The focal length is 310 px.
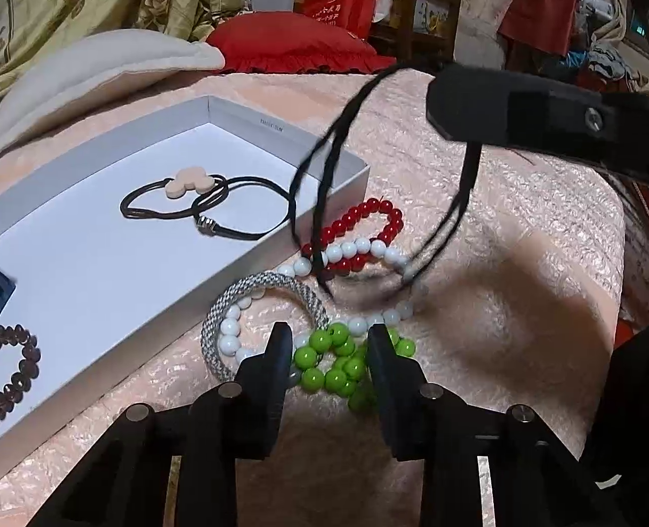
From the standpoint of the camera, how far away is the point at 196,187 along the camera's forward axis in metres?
0.201

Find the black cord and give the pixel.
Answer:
(327,183)

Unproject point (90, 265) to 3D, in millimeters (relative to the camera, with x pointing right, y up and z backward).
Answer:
(-144, -2, -152)

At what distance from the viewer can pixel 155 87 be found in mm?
379

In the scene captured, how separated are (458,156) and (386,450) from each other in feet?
0.945

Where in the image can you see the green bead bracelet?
(339, 369)

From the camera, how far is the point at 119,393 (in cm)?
11.0

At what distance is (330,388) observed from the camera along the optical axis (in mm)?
123

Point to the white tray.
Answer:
(282, 132)

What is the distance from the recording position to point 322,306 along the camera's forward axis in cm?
14.2

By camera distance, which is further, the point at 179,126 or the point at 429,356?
the point at 179,126

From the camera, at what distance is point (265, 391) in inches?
3.13

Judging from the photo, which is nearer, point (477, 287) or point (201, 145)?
point (477, 287)

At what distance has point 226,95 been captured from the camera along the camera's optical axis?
0.349 metres

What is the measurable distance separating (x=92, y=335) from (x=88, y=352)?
0.033 feet

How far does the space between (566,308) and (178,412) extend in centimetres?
23.1

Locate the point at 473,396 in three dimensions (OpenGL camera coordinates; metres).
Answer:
(0.071, -0.064, -0.127)

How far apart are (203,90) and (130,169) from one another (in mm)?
209

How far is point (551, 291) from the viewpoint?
17.7 cm

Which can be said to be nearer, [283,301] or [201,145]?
[283,301]
